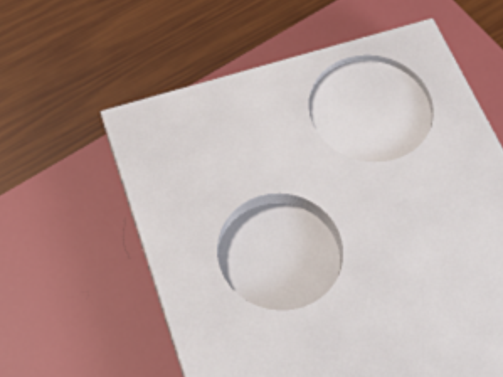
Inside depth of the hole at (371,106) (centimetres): 0.4
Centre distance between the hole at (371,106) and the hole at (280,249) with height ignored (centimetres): 7.0
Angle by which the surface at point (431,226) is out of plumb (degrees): 90
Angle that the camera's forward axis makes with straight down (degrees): 27
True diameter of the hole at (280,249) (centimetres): 4.5
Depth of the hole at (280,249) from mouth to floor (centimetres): 0.9
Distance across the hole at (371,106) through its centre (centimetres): 4.8
